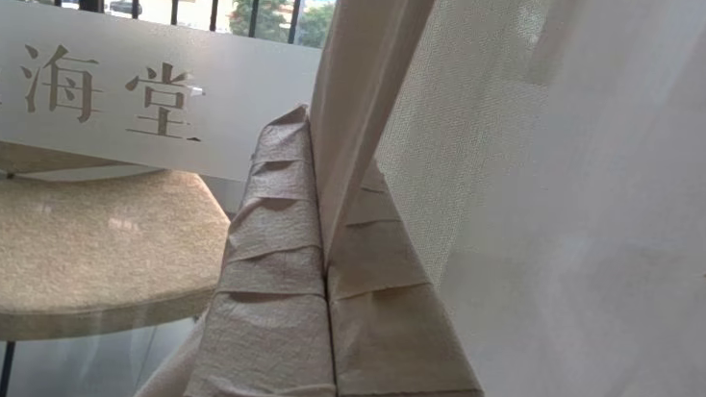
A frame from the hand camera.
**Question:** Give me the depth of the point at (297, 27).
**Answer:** Approximately 6.1 ft

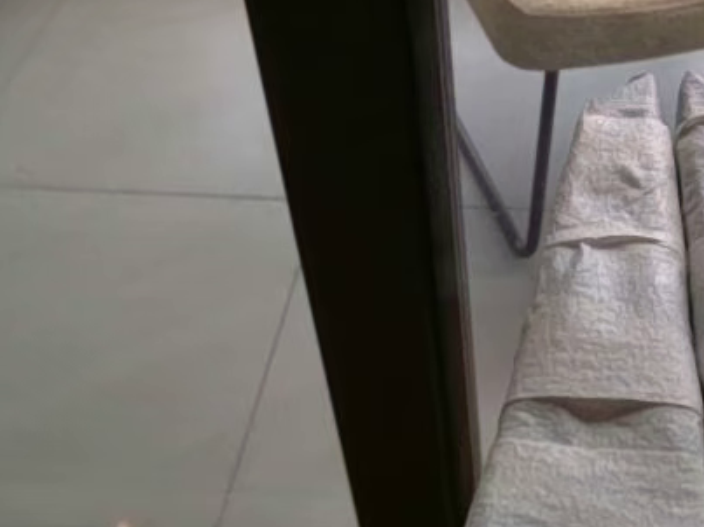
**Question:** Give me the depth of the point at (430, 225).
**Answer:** Approximately 2.3 ft

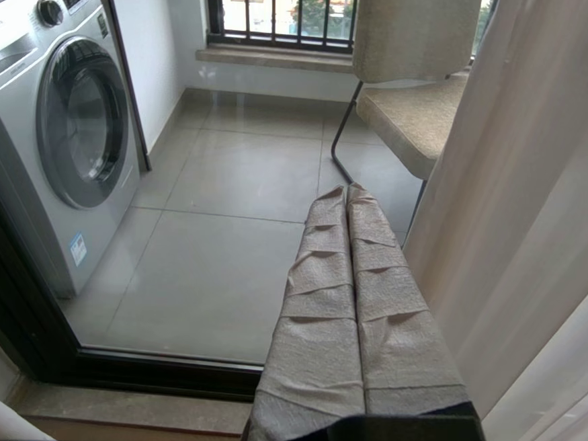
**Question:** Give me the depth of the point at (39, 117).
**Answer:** Approximately 3.5 ft

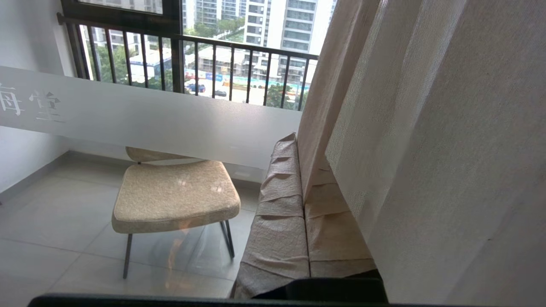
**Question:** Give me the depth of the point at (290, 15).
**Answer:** Approximately 5.6 ft

